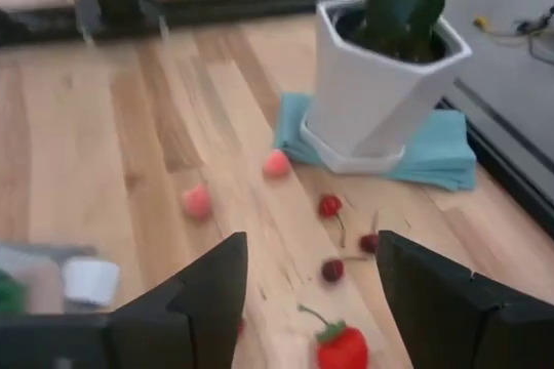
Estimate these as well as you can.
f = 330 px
1. Q: how far are the fingertips from the red strawberry @ (342, 346)? [cm] Digits only.
17.0
2. Is the teal cloth @ (444, 149) left or right of the robot hand?
right
3. Would moving the gripper 20 centimetres in its pointing direction leave it still before the teal cloth @ (444, 149)?
yes
